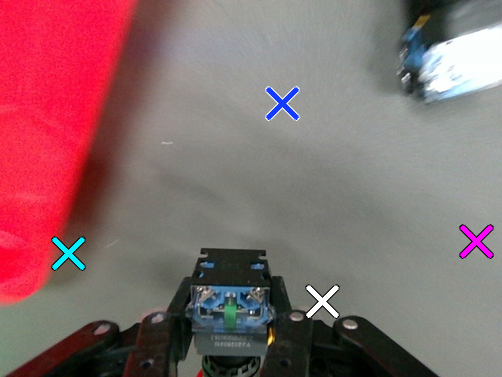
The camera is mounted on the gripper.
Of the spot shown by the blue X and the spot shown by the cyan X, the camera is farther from the spot shown by the cyan X.
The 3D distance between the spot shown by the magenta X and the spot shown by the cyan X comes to 11 in.
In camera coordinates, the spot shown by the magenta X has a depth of 8 in.
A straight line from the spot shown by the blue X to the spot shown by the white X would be 6 in long.
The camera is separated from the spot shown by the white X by 9 in.
